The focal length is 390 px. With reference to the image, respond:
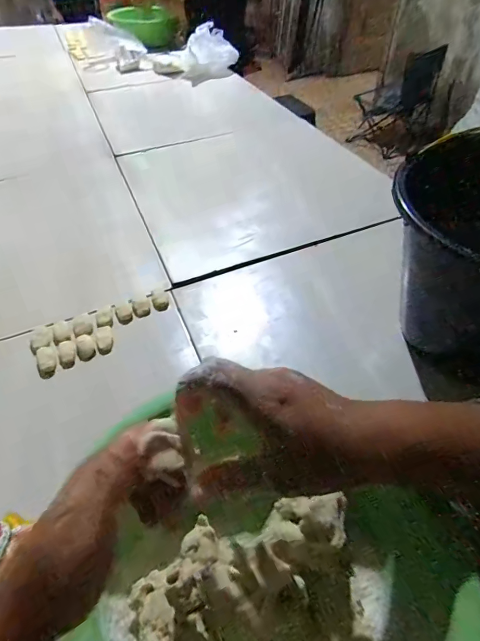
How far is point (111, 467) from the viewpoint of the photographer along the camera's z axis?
213mm

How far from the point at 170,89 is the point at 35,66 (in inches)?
21.22

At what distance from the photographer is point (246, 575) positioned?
30.6cm

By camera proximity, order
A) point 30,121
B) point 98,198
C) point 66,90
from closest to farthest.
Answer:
point 98,198, point 30,121, point 66,90

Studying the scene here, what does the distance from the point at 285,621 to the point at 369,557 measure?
87 mm

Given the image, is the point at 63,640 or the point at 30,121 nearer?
the point at 63,640

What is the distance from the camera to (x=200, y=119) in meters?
1.115

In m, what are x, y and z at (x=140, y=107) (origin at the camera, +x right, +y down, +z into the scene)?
(-0.304, -0.652, 1.206)

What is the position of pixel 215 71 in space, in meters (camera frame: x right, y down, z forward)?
(-0.081, -0.836, 1.324)

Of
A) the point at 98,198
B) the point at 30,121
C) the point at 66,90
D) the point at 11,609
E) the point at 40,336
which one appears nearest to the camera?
the point at 11,609

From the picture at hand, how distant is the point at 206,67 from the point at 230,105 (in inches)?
11.02

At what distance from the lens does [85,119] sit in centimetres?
108.4

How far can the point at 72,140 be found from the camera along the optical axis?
39.50 inches

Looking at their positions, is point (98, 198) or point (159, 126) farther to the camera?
point (159, 126)

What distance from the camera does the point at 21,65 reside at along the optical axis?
1.398m

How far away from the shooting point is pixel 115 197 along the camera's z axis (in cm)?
80.2

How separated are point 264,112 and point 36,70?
0.890 meters

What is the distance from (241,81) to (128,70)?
443mm

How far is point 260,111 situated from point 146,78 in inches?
21.35

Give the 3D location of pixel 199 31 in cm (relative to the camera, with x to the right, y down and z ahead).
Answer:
(-13.6, -97.6, 132.8)

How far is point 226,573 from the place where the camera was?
29.8cm

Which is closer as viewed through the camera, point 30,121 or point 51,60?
point 30,121

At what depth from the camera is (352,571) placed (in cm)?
33.9
